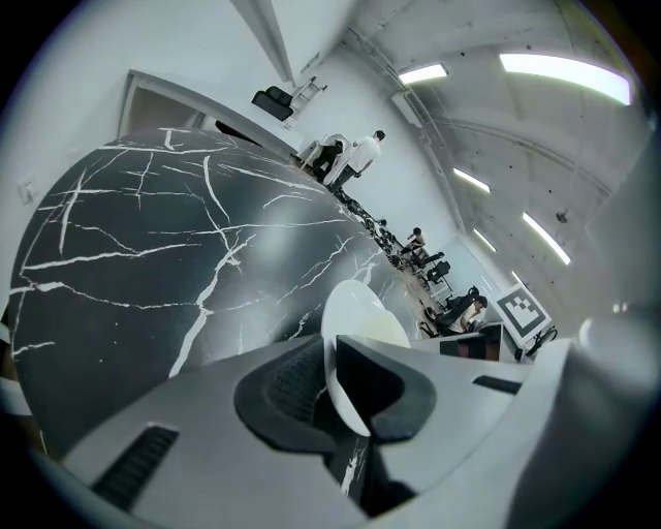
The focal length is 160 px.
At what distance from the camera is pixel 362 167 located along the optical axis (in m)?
2.782

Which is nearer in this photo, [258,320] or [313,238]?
[258,320]

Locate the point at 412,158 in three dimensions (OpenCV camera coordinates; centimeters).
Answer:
(247.6, -306.3, 378.3)

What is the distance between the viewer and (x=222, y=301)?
0.390ft

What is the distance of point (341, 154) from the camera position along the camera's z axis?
2.161m

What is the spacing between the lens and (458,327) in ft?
6.260

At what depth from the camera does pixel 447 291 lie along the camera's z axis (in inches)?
198.86

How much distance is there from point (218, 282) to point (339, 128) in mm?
4442

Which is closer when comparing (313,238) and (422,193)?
(313,238)

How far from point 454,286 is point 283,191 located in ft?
22.885

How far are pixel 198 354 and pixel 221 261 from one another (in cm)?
8.9

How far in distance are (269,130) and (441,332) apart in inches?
124.19

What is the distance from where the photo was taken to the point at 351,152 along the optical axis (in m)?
2.169

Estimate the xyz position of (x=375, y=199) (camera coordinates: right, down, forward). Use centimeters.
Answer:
(149.4, -199.6, 469.3)

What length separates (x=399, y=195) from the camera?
15.242 ft

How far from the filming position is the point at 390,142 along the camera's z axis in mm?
3428

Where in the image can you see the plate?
(357, 319)

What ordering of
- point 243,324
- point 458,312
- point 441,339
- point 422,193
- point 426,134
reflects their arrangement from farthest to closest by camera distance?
1. point 422,193
2. point 426,134
3. point 458,312
4. point 441,339
5. point 243,324
